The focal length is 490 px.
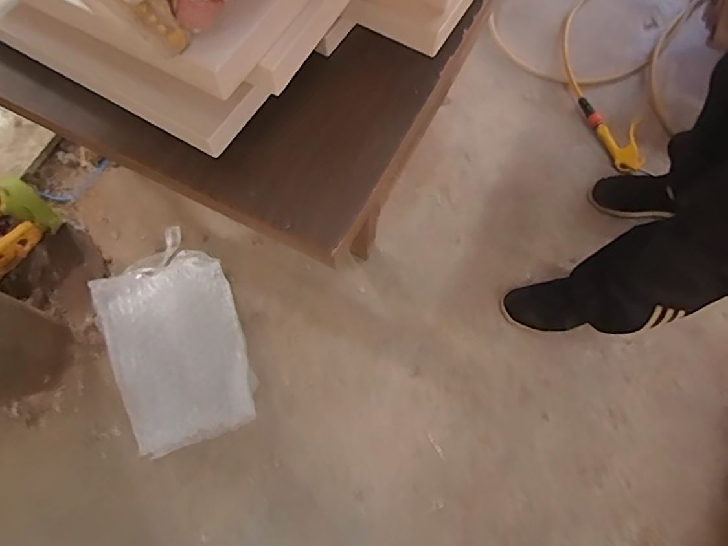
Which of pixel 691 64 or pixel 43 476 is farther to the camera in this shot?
pixel 691 64

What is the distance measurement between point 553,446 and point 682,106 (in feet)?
2.95

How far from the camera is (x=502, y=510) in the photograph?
836 mm

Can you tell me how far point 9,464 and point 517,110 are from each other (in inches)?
47.50

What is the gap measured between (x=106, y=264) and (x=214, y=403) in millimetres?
367

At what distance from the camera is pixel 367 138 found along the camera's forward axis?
320 mm

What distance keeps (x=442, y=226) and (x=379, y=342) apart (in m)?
0.28

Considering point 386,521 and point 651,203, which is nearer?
point 386,521

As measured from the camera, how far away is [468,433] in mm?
892

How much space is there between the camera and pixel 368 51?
1.070 feet

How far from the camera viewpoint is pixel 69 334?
35.39 inches

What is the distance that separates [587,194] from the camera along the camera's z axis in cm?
106.4

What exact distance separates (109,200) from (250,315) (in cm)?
37.5

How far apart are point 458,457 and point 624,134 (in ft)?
2.53

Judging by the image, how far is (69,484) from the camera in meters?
0.85

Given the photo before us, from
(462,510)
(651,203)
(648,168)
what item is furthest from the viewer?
(648,168)

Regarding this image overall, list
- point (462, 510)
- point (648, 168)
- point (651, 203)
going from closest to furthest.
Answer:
point (462, 510)
point (651, 203)
point (648, 168)

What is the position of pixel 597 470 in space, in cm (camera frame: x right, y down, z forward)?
(41.1, 34.9, 87.0)

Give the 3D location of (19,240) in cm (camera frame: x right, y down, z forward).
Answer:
(-63.4, -5.9, 90.8)

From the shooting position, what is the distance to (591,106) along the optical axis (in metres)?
1.13

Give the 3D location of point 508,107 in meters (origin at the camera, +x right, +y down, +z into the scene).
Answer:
(0.321, -0.370, 1.101)

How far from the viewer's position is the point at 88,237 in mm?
1019

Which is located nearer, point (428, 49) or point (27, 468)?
point (428, 49)
